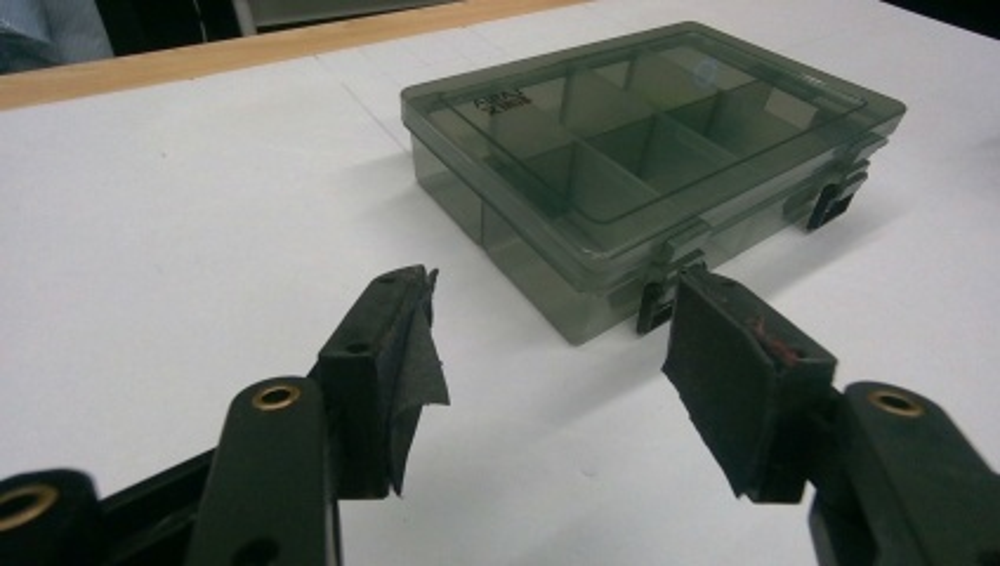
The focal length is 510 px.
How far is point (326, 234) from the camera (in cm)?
23.0
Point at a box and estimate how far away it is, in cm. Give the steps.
Position in the image: (649, 152)
Edge pixels: (457, 225), (898, 122)
Apparent size = √((898 - 457)² + (225 - 122)²) = 453 px
True size ≈ 21.0 cm
Distance from the camera = focal length × true size / apparent size = 510 × 21.0 / 453 = 23.6 cm
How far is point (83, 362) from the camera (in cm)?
18.1
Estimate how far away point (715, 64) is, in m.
0.287
